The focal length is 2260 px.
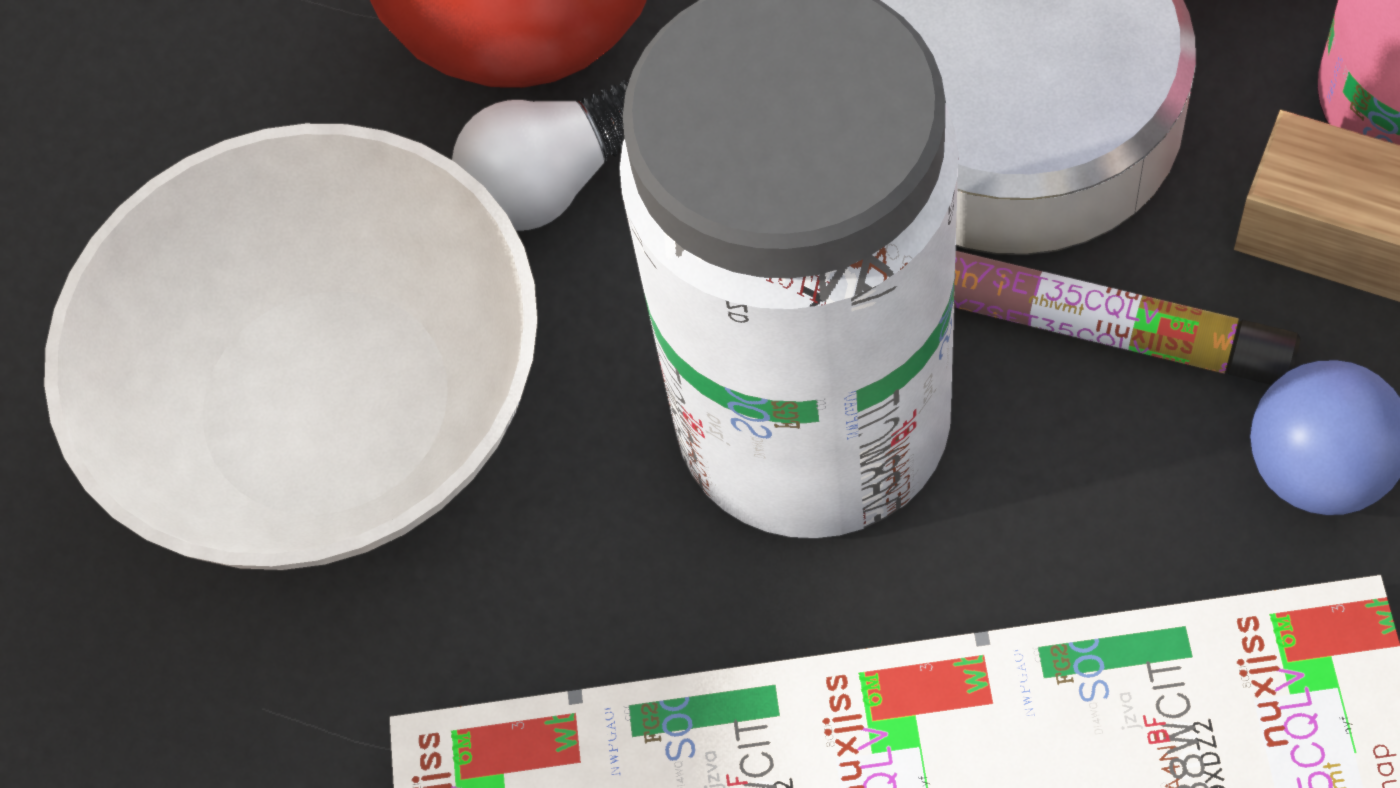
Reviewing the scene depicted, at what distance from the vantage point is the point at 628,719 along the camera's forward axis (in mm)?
503

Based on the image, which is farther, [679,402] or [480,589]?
[480,589]

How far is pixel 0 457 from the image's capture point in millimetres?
559

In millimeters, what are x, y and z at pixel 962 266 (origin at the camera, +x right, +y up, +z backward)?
(63, 31, -544)

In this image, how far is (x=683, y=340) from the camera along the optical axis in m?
0.46

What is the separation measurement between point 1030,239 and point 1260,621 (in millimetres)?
109

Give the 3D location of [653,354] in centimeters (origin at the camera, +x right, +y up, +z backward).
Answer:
(-1.1, 1.0, -55.6)

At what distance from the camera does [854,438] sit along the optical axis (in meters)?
0.48

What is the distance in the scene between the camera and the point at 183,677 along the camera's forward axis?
529 mm

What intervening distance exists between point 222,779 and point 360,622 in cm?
4.7

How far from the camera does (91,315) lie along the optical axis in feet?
1.77

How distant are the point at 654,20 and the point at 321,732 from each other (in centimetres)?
20.8

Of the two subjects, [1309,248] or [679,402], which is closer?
[679,402]

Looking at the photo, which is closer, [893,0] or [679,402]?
[679,402]

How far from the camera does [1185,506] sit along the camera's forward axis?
526mm

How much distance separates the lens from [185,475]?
54.1cm

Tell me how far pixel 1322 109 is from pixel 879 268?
0.19 metres
